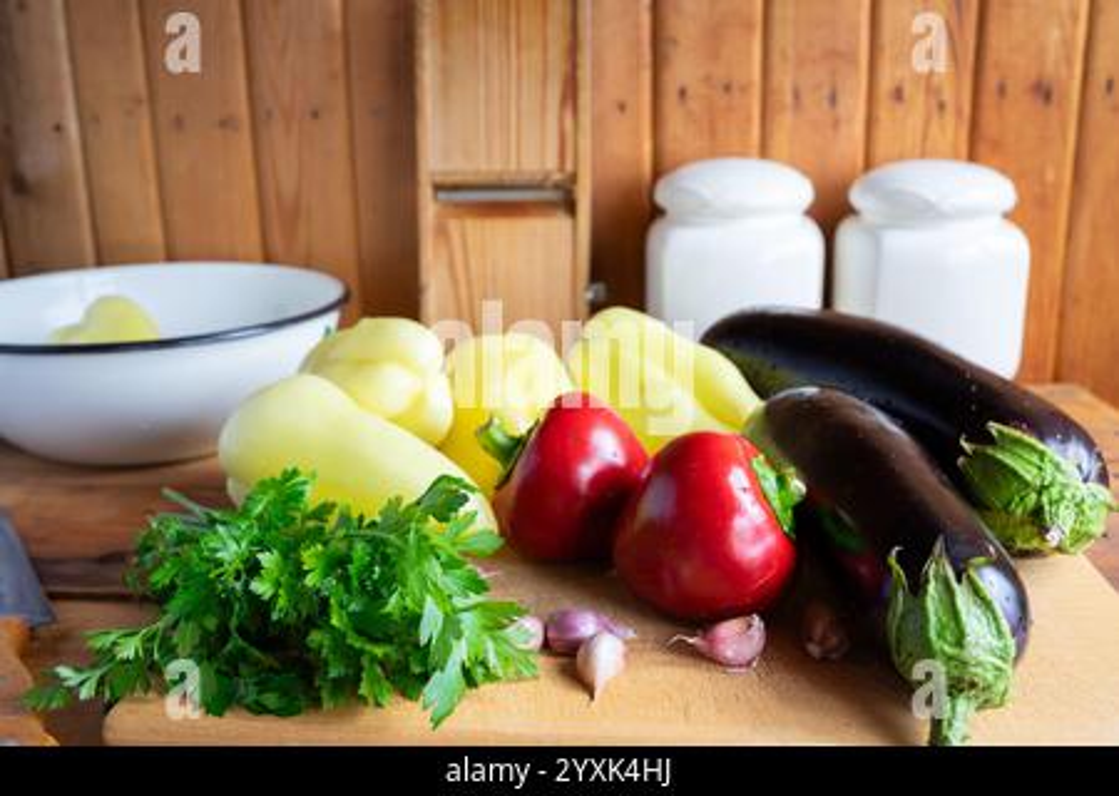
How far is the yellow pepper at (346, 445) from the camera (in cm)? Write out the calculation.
Opposite edges: (218, 462), (476, 486)
Physical size ≈ 16.8 cm
Size in the image = √((476 - 218)² + (486 - 462)²) = 259 px
Focal length ≈ 1050 px
Depth = focal length · physical size / size in the image = 1050 · 16.8 / 259 = 68.1 cm
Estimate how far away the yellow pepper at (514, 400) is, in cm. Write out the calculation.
Opposite edges: (539, 336), (448, 457)
Physical size ≈ 11.3 cm
Size in the image = √((539 - 448)² + (457 - 336)²) = 151 px
Depth = focal length · physical size / size in the image = 1050 · 11.3 / 151 = 78.6 cm
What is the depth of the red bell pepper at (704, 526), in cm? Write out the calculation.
Opposite edges: (704, 431), (704, 622)
Physical size ≈ 10.4 cm
Size in the image = 622 - 431 = 191 px
Depth = focal length · physical size / size in the image = 1050 · 10.4 / 191 = 57.2 cm
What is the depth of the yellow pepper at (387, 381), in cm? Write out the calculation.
Opposite edges: (315, 347), (453, 423)
Physical size ≈ 11.3 cm
Size in the image = √((453 - 315)² + (423 - 347)²) = 158 px
Depth = focal length · physical size / size in the image = 1050 · 11.3 / 158 = 75.1 cm
